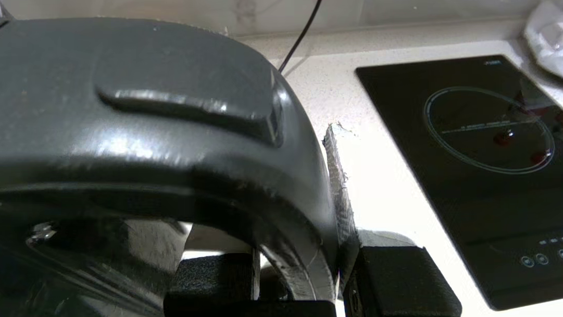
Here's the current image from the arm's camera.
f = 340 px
farther target (pixel 500,239, pixel 486,166)	Pixel 486,166
depth reading for pixel 516,289	407mm
nearer the camera, pixel 408,197 or pixel 441,113	Pixel 408,197
nearer item, pixel 313,60 vs pixel 415,180	Pixel 415,180
